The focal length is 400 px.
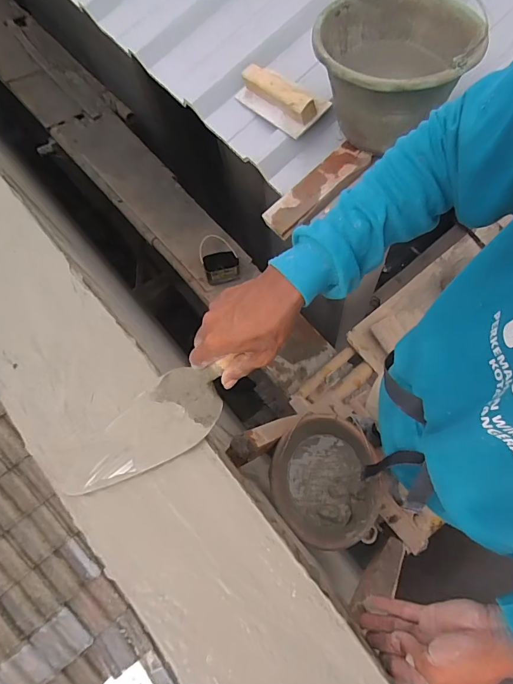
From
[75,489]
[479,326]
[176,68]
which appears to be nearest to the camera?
[479,326]

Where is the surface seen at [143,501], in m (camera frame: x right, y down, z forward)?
(-0.113, 0.167, 0.448)

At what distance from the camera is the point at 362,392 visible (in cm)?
190.4

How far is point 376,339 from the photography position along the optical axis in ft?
6.212

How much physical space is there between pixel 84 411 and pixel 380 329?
5.349 feet

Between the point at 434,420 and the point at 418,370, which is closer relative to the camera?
the point at 434,420

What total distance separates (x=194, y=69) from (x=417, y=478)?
1.015 m

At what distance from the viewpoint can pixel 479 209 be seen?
328mm

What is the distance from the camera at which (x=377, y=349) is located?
6.188 feet

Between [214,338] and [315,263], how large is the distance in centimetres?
11.8

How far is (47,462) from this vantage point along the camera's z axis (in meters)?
0.475

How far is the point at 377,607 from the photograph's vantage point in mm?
454

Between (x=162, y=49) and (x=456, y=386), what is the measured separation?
37.86 inches

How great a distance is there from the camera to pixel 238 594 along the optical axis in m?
0.404

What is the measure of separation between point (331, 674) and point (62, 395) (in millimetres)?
400

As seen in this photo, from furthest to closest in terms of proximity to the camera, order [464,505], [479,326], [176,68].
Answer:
[176,68] → [464,505] → [479,326]

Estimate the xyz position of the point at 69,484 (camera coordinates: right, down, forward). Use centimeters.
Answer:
(-19.1, 14.9, 46.1)

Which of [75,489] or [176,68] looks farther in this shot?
[176,68]

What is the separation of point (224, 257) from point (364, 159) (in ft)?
4.828

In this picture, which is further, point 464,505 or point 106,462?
point 106,462

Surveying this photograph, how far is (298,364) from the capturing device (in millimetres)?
2016

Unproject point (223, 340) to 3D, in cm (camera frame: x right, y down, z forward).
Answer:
(-2.6, -0.2, 37.7)

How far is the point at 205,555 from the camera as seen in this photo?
1.380ft
